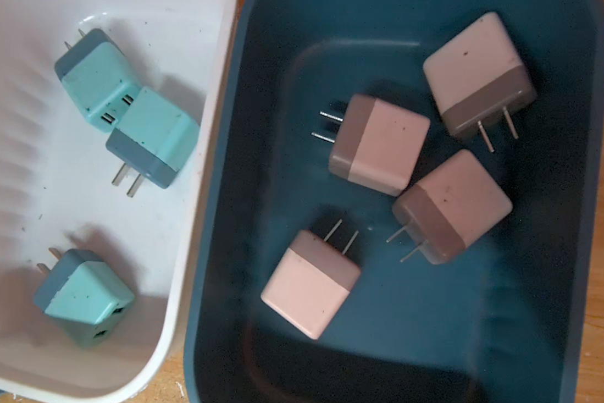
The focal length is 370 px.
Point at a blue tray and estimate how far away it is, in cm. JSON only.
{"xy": [442, 365], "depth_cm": 21.4}
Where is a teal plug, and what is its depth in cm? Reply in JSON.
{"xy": [83, 294], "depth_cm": 22.7}
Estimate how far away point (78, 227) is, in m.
0.26
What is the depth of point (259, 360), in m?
0.23
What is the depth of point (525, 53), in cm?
20.0
